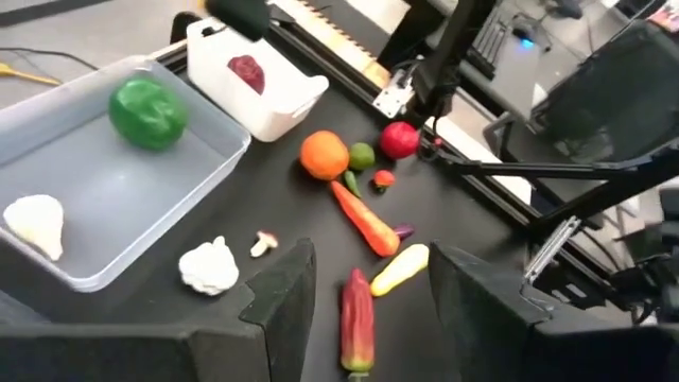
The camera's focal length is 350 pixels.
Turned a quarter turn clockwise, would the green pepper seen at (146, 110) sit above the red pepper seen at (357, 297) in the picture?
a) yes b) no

a)

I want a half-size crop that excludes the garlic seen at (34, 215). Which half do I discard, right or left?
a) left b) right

a)

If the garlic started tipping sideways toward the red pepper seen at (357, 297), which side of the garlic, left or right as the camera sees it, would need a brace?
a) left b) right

b)

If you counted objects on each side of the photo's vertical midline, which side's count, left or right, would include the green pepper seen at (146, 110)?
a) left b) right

a)

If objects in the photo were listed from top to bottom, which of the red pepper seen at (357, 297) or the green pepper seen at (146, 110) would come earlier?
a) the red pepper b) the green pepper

b)

